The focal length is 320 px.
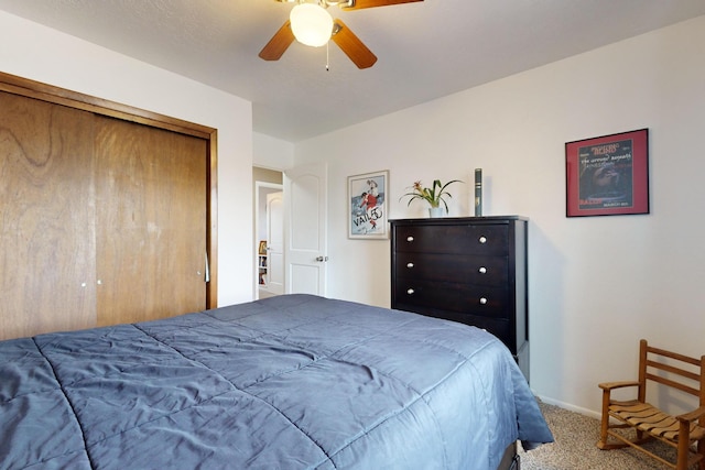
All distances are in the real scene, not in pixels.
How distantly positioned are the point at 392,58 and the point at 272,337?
2074 millimetres

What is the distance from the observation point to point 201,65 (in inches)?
96.1

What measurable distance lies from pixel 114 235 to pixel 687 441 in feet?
11.6

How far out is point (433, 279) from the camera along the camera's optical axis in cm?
248

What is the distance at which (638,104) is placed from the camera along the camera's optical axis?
205cm

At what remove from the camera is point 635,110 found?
2059 mm

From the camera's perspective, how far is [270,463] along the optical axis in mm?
598

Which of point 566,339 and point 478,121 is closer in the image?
point 566,339

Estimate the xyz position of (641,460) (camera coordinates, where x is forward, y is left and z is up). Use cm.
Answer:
(174, -159, -124)

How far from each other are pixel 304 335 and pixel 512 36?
87.6 inches

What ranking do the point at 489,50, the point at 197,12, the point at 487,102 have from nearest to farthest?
the point at 197,12 < the point at 489,50 < the point at 487,102

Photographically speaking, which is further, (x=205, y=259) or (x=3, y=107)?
(x=205, y=259)

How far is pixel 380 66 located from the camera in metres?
2.41

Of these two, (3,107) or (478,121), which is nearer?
(3,107)

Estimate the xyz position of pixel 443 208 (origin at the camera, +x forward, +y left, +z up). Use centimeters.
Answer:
(284, -82, 24)

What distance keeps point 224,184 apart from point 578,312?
3040mm

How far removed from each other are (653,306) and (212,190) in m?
3.35

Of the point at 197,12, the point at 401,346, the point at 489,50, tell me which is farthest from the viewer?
the point at 489,50

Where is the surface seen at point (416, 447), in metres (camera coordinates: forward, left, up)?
(0.78, -0.16, -0.53)

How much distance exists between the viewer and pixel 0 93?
1865 millimetres

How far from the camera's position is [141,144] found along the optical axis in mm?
2451

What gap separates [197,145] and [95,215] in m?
0.96

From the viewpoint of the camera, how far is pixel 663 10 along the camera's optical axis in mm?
1816
